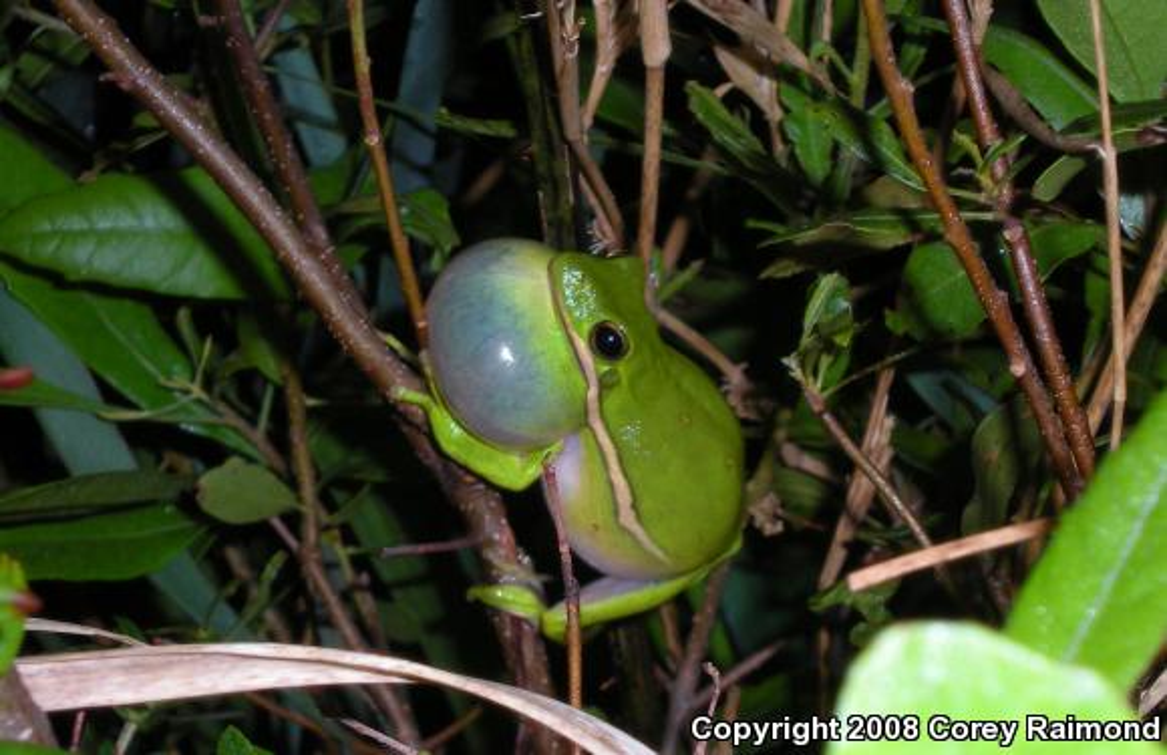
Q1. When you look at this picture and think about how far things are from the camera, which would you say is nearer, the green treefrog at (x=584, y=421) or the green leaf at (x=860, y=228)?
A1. The green leaf

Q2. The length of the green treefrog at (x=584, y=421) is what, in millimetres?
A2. 55 millimetres

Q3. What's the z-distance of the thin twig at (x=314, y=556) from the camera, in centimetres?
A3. 27.4 centimetres

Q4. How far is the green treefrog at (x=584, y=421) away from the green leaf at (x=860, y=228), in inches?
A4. 2.4 inches

